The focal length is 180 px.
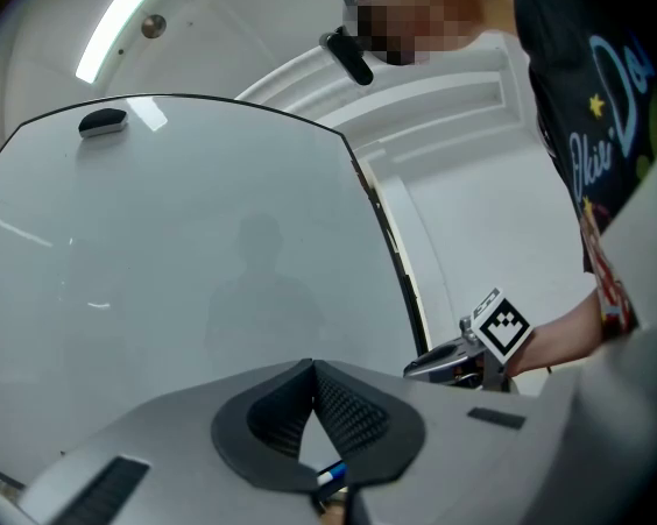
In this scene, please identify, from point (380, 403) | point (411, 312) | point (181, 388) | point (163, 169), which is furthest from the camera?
point (411, 312)

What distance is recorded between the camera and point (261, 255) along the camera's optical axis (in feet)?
0.88

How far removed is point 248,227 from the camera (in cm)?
27.2

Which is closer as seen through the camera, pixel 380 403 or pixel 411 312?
pixel 380 403

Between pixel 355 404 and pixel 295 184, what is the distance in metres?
0.39

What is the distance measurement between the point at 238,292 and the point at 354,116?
107.0 centimetres

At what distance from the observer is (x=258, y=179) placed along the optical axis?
31.8cm

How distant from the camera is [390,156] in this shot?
86.6cm

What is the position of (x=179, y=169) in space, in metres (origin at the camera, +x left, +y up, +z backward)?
(0.262, 0.175, -0.234)

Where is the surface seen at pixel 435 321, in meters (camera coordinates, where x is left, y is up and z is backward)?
(-0.429, -0.230, -0.631)

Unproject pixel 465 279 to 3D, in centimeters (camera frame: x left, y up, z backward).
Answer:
(-57.3, -6.5, -64.4)

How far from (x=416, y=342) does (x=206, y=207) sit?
1.757ft

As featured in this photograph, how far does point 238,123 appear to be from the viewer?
35.0 cm

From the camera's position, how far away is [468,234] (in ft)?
2.19

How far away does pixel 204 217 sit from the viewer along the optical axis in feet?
0.77

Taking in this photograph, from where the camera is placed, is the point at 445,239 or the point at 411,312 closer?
the point at 411,312

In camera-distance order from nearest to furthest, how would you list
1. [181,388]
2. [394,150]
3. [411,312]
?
[181,388]
[411,312]
[394,150]

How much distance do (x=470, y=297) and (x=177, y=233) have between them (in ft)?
3.04

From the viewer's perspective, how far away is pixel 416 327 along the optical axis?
414 millimetres

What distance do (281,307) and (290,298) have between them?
2.2 centimetres

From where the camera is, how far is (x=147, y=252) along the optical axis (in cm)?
17.1

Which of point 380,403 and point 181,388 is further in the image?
point 181,388

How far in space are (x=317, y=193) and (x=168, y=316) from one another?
0.37 metres
